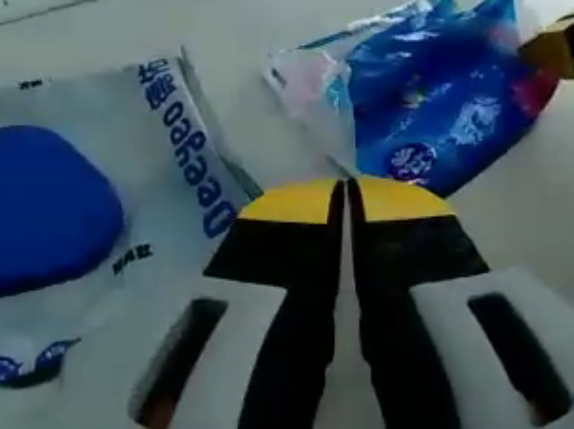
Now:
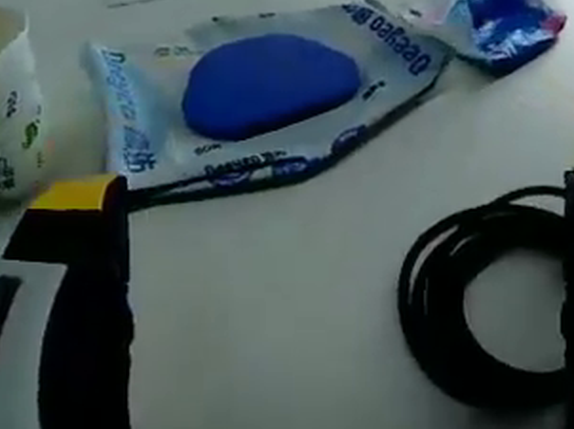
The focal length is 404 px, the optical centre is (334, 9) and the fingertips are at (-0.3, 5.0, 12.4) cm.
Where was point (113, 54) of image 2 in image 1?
out of view
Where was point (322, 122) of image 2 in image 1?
[40, 302]
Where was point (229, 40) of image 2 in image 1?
out of view
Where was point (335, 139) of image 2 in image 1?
[42, 352]
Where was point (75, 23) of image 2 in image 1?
out of view
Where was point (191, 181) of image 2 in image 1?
out of view
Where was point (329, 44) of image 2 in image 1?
[89, 154]
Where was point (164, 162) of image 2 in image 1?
out of view
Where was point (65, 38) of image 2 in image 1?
out of view
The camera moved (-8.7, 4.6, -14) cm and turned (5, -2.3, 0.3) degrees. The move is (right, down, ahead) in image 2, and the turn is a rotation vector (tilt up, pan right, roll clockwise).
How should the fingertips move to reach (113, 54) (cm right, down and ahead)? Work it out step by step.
In image 1: out of view, so can't triangulate
Depth: about 21.9 cm
Right of the camera: about -13.5 cm
Down from the camera: about 2.7 cm
Offset = (right, down, depth) - fingertips = (-13.5, 2.7, 21.9) - (-0.3, 5.0, 12.4) = (-13.2, -2.3, 9.5) cm
Would closing now pinch that exact spot? no
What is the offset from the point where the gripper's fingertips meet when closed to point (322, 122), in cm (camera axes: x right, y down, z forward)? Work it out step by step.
In image 1: (40, 302)
Lens distortion: too large to triangulate
Depth: about 21.5 cm
Right of the camera: about -0.7 cm
Down from the camera: about 6.2 cm
Offset = (right, down, depth) - fingertips = (-0.7, 6.2, 21.5) - (-0.3, 5.0, 12.4) = (-0.4, 1.2, 9.1) cm
Would closing now pinch that exact spot? no
